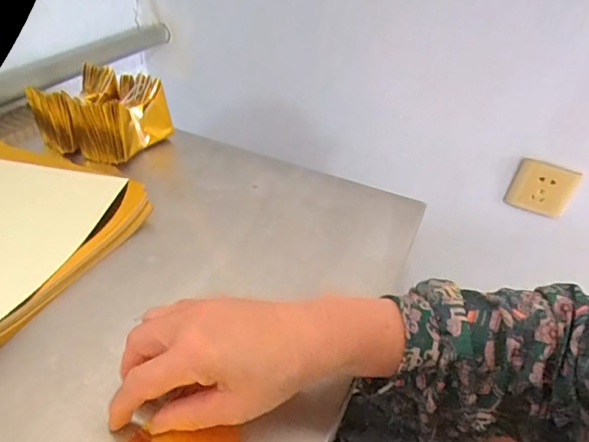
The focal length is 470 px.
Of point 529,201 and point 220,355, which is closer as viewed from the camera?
point 220,355

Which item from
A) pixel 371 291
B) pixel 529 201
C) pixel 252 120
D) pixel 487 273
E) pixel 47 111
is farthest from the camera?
pixel 252 120

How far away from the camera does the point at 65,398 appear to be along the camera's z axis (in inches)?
13.14

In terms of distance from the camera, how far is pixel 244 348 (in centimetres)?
28.8

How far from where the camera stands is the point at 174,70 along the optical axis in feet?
3.090

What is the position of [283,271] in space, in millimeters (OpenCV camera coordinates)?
(-10, 48, 450)

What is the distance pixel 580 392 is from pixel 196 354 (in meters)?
0.250

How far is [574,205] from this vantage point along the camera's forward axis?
733mm

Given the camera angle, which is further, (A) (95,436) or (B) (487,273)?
(B) (487,273)

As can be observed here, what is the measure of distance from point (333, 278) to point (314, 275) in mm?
18

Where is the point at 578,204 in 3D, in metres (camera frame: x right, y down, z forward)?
(0.440, -0.026, 0.728)

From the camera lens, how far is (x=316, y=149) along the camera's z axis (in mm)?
941

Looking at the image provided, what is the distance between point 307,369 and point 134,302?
0.184 metres

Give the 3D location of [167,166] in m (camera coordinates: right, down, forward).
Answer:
(-0.156, -0.067, 0.580)

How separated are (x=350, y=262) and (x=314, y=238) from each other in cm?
4.6

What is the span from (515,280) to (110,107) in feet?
2.387

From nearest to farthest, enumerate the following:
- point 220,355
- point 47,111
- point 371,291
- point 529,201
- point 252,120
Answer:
point 220,355, point 371,291, point 47,111, point 529,201, point 252,120

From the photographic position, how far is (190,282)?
432 millimetres

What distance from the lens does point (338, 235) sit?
49.2 centimetres

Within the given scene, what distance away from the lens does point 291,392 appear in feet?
0.968

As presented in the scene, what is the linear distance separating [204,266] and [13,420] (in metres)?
0.192

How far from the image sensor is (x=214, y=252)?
0.468 m
